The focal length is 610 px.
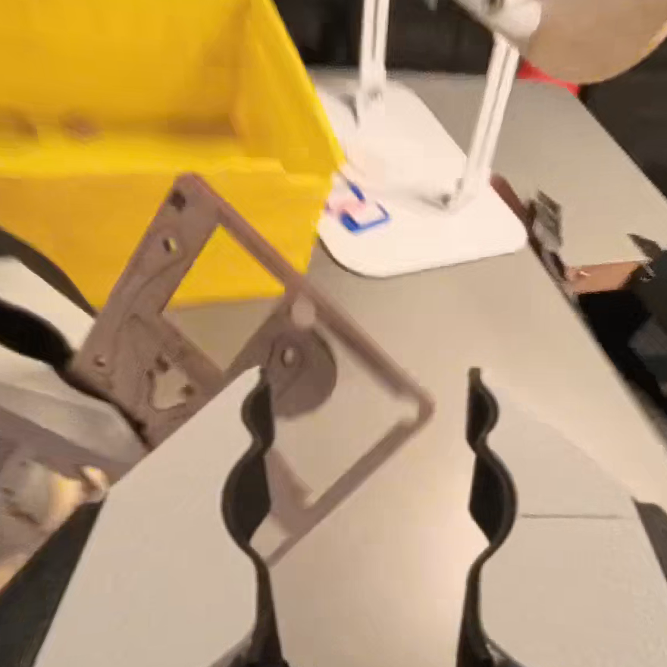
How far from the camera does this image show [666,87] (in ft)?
8.133

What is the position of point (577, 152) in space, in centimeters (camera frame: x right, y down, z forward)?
(23.7, -16.4, 60.1)

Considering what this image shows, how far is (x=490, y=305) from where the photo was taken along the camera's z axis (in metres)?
0.434

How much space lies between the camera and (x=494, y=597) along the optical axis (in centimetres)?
7.2

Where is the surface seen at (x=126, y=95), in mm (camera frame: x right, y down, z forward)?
(-145, -163, 484)

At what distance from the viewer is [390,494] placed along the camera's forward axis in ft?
1.039

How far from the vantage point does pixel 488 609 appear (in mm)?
70

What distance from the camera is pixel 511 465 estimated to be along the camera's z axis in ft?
0.318

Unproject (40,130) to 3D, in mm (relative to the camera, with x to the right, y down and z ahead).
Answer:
(-201, -134, 471)

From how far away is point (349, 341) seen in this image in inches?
6.29

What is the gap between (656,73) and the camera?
2539 mm

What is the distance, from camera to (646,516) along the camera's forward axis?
8.4 centimetres
